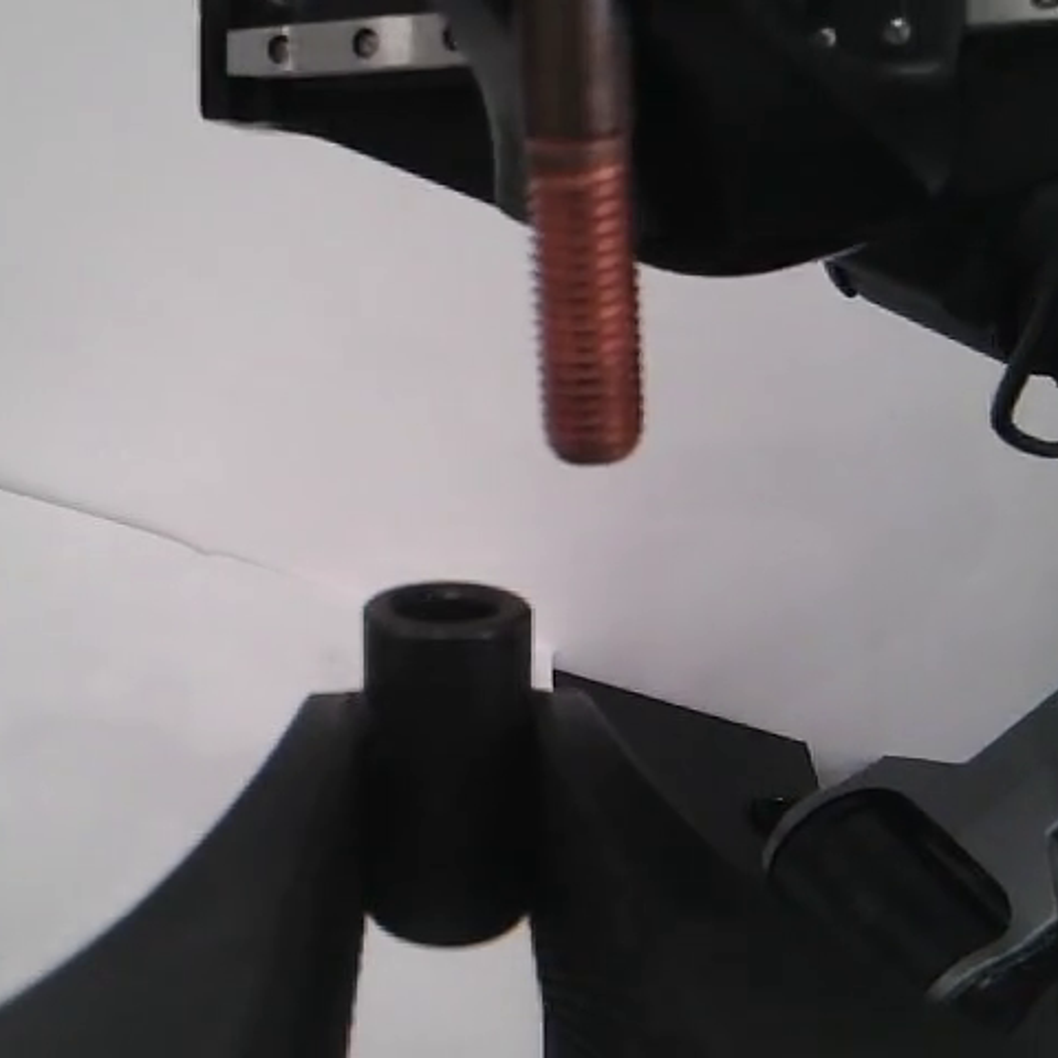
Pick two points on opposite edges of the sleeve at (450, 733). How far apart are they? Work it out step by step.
Real size ≈ 3.6 cm
Edges: (447, 946), (453, 583)
Size in pixels = √((453 - 447)² + (946 - 583)²) = 363 px
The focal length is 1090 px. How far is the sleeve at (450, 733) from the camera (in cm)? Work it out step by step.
Distance from the camera = focal length · real size / size in pixels = 1090 · 3.6 / 363 = 10.8 cm
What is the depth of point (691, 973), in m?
0.067
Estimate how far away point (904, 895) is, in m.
0.427
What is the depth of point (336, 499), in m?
0.738
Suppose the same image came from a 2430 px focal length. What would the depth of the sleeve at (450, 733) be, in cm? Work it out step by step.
Distance from the camera = focal length · real size / size in pixels = 2430 · 3.6 / 363 = 24.1 cm
